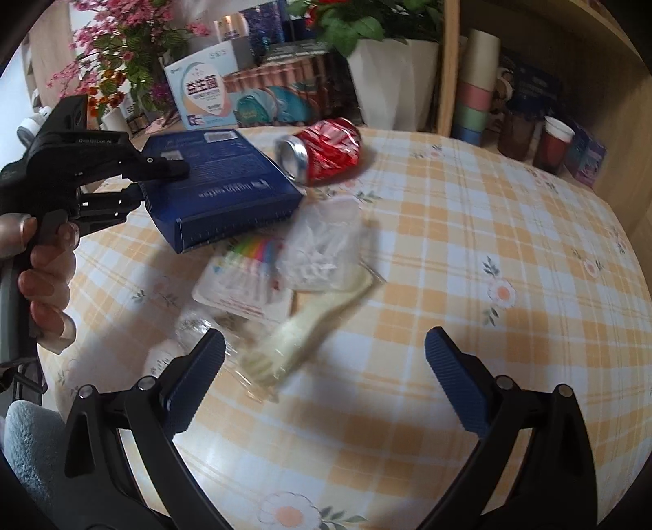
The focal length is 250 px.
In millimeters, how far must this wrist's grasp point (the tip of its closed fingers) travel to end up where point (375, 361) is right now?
51

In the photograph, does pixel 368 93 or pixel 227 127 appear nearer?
pixel 368 93

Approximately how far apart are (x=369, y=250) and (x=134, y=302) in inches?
9.46

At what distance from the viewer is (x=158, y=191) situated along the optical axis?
16.4cm

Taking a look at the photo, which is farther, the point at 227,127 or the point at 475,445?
the point at 227,127

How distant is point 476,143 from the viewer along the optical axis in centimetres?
36.4

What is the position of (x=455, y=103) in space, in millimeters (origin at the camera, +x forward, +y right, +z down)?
(324, 219, -268)

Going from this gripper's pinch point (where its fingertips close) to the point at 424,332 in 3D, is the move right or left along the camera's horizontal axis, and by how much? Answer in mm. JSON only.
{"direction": "right", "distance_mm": 69}

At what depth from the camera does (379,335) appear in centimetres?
16.7

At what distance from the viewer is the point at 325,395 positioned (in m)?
0.144

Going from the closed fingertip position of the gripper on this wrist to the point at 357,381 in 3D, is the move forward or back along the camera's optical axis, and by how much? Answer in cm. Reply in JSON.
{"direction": "forward", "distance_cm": 1.9}

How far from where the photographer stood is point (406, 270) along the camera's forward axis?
0.198 m

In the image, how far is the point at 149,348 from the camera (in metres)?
0.169

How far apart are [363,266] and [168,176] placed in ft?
0.584

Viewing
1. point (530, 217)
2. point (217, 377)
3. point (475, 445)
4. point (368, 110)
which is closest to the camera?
point (475, 445)

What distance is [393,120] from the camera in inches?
15.27

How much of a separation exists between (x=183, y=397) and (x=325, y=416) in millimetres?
99

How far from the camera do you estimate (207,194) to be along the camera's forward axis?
17.7cm

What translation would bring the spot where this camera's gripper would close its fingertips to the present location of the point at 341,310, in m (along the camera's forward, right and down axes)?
(0.049, 0.009, -0.002)

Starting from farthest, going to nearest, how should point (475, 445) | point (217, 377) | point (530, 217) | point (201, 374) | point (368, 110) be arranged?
point (368, 110) > point (530, 217) > point (217, 377) > point (475, 445) > point (201, 374)

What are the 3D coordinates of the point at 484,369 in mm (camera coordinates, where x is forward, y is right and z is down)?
(70, 56, 38)

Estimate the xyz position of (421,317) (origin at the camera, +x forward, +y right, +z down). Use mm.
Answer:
(172, 69, 41)

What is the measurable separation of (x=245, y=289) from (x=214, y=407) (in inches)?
3.54

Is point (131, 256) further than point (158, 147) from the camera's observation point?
Yes

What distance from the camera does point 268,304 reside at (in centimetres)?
17.6

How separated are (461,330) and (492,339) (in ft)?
0.090

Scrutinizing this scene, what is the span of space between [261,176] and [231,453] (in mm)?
226
